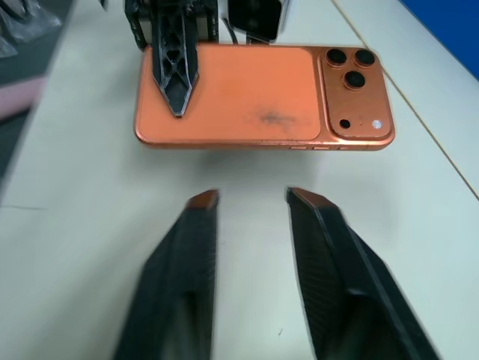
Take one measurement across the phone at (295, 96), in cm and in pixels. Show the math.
True size ≈ 13.9 cm
Endpoints: (138, 94), (387, 98)
Size in pixels = √((387 − 138)² + (98 − 94)²) = 249 px
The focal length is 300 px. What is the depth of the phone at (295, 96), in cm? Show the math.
Depth = focal length × true size / size in pixels = 300 × 13.9 / 249 = 16.7 cm
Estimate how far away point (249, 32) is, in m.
0.205
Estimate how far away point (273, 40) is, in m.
0.205
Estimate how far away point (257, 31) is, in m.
0.202
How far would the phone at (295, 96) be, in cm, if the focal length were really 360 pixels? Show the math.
Depth = focal length × true size / size in pixels = 360 × 13.9 / 249 = 20.1 cm
